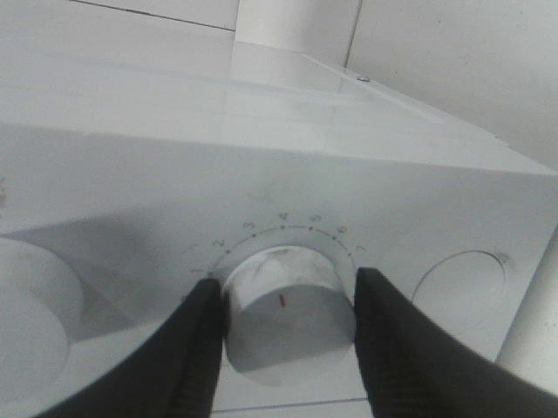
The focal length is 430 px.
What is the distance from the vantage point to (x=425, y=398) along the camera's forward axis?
6.7 centimetres

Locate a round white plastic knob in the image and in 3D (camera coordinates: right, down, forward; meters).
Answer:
[292, 325], at (0.003, 0.034, 0.112)

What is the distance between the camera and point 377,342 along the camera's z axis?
3.77 inches

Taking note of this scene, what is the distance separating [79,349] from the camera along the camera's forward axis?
12.5cm

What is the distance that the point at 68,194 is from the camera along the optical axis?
106mm

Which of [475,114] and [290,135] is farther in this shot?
[475,114]

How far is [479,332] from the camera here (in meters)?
0.151

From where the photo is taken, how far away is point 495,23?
0.715 feet

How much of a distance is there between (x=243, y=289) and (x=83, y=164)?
0.163ft

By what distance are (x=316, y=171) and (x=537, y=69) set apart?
0.438ft

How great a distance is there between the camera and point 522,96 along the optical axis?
19.4 cm

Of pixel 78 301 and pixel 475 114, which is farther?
pixel 475 114

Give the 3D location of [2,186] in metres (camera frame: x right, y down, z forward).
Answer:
(-0.064, -0.002, 0.102)

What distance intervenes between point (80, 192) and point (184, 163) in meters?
0.026

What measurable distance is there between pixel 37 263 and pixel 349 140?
0.086 metres

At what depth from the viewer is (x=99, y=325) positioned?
123 mm

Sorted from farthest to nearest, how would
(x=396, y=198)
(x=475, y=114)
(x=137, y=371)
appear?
1. (x=475, y=114)
2. (x=396, y=198)
3. (x=137, y=371)

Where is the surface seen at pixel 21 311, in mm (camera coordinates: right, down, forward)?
(-58, 26, 98)
